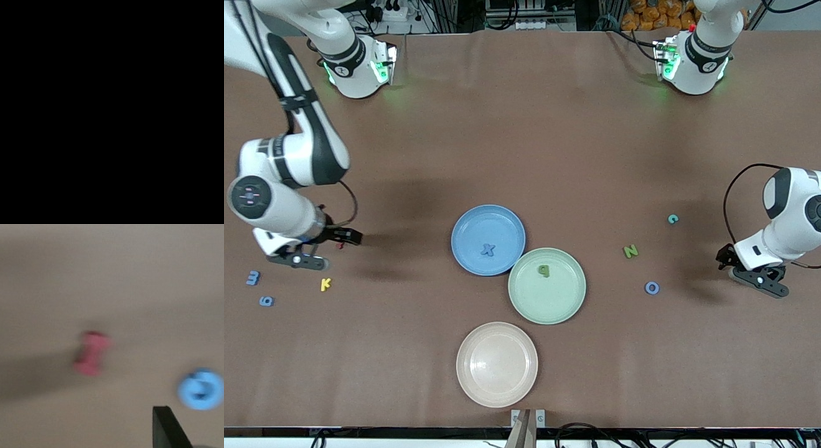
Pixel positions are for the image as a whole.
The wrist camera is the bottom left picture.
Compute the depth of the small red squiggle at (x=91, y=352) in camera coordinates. 25.6 cm.
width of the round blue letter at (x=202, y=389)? 3.6 cm.
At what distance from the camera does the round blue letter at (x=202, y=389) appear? 26.8 cm.
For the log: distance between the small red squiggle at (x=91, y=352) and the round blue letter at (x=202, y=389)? 9.5 cm.
